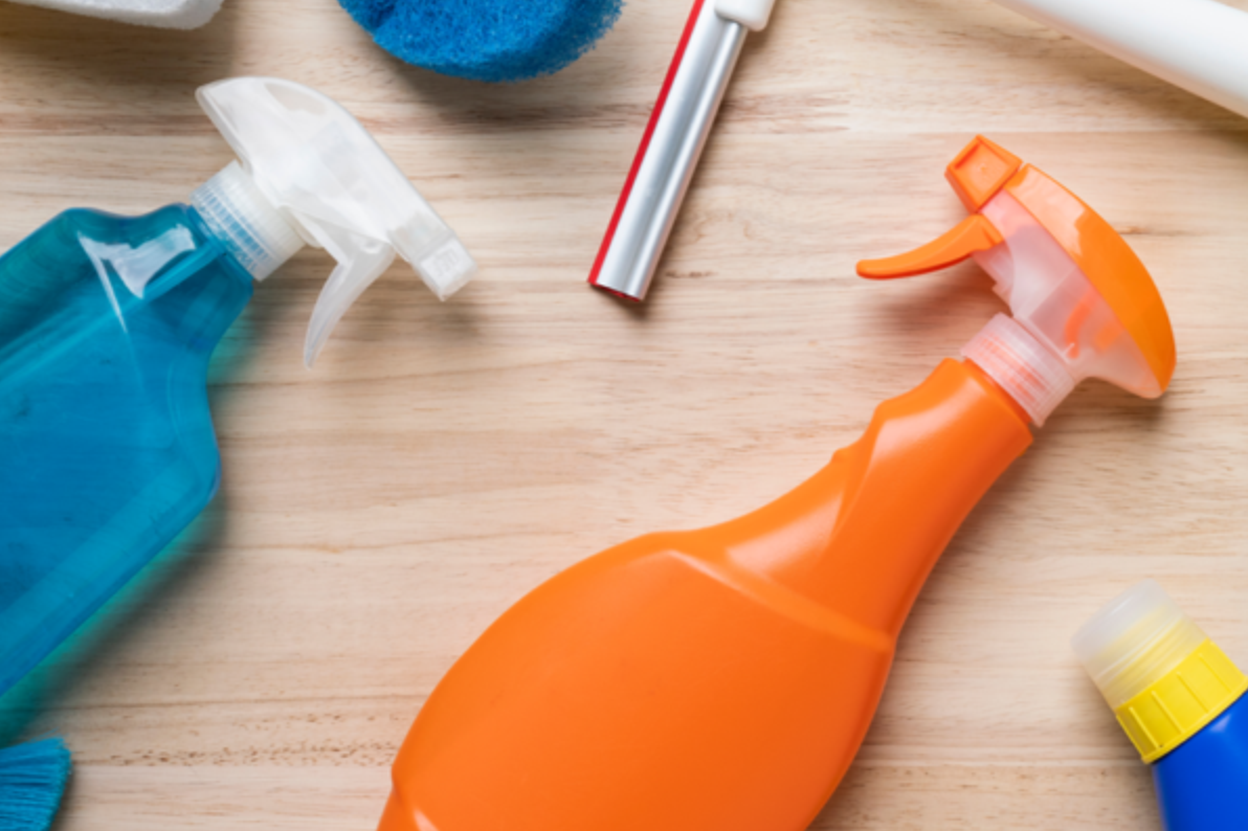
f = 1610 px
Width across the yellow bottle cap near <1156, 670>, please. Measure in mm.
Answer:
roughly 41mm
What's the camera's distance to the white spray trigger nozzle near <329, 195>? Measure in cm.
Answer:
roughly 43.1cm
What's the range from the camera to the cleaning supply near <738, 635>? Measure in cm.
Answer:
roughly 42.7cm
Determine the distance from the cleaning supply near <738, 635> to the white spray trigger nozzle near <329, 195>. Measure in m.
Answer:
roughly 0.161m
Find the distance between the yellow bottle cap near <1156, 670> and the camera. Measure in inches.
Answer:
roughly 16.7in
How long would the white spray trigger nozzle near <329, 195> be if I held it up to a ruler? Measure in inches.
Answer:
roughly 3.3in
